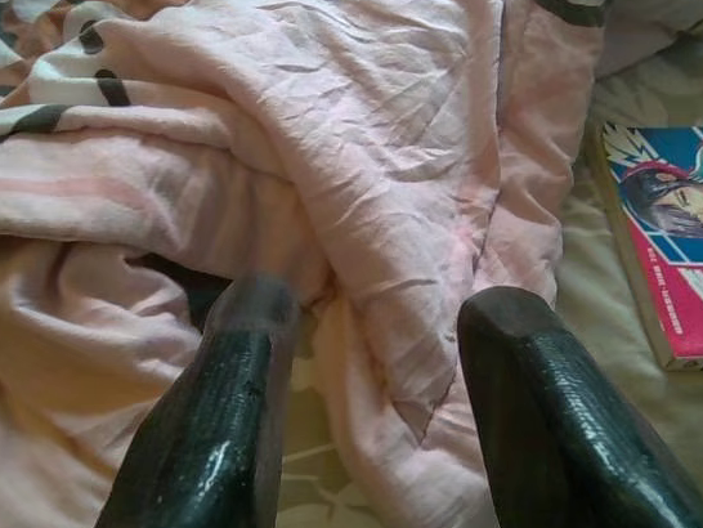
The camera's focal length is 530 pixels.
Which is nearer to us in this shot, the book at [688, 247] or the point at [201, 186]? point at [201, 186]
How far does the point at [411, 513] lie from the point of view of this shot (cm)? 20.1
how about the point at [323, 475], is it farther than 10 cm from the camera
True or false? true
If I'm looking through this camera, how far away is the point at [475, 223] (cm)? 26.5
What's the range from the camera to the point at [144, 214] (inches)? 7.5
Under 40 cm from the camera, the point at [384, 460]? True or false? true
